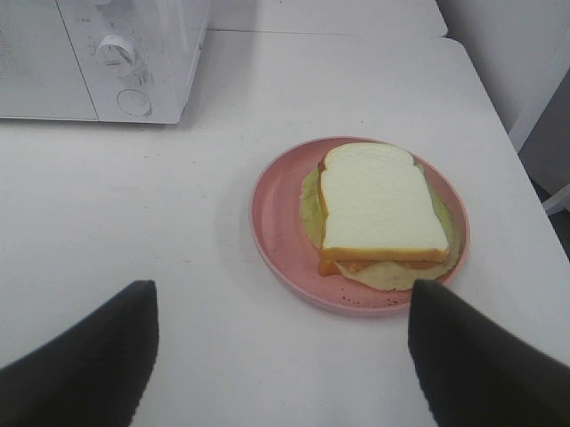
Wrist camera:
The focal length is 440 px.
how far till the fingertips are even with the round pink plate at <268, 223>
(Unit: cm) Digits only.
30.4
Ignoring left-right and up-down, how far ahead of the fingers along the tool axis is the microwave at <99, 53> (cm)? Digits only.
35.8
Give the vertical distance between the gripper's pointing direction and the microwave at <99, 53> in the hand-mounted camera view. (Unit: cm) Digits only. Positive means up.
4.7
Side of the round pink plate at <268, 223> with respect to the end effector: left or right?
left
From the wrist camera view, is the microwave at <99, 53> on the gripper's left side?
Yes
